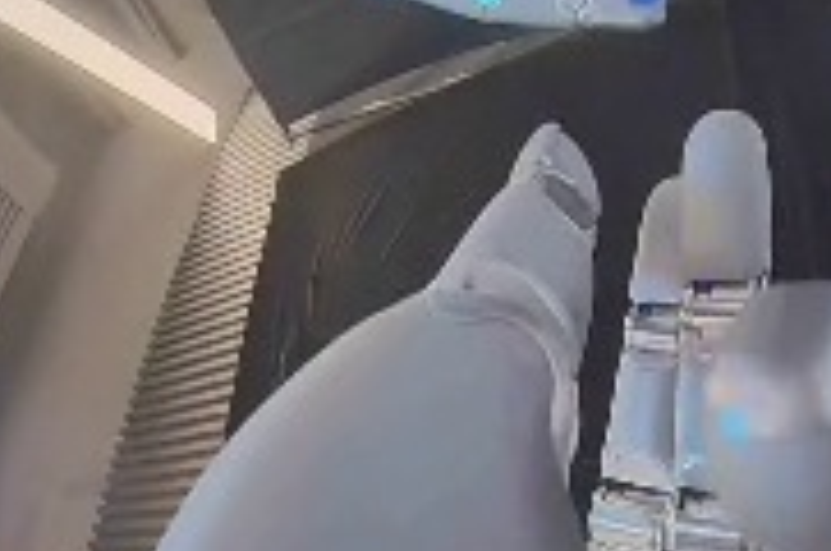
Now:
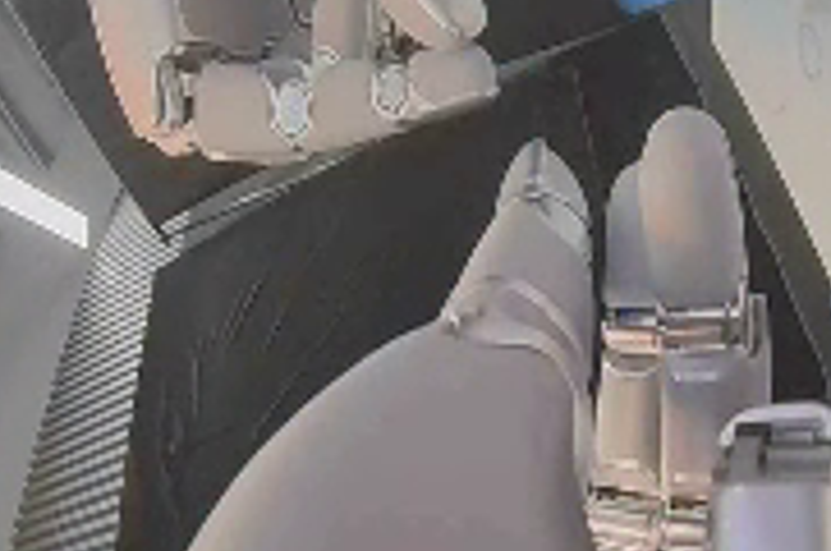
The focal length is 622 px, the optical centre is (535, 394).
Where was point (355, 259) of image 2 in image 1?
[486, 175]
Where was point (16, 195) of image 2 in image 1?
[146, 85]
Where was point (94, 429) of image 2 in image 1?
[212, 318]
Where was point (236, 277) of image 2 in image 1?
[363, 182]
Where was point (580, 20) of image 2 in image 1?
out of view
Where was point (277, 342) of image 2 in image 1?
[401, 250]
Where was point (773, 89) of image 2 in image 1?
out of view
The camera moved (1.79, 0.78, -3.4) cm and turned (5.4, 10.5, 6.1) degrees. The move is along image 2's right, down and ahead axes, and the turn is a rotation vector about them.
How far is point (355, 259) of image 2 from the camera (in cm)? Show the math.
Match in image 1: (486, 175)
Lens distortion: too large to triangulate
Estimated depth ≈ 114.4 cm
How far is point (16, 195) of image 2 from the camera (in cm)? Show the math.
Match in image 1: (146, 85)
Lens distortion: too large to triangulate
Estimated depth ≈ 142.7 cm
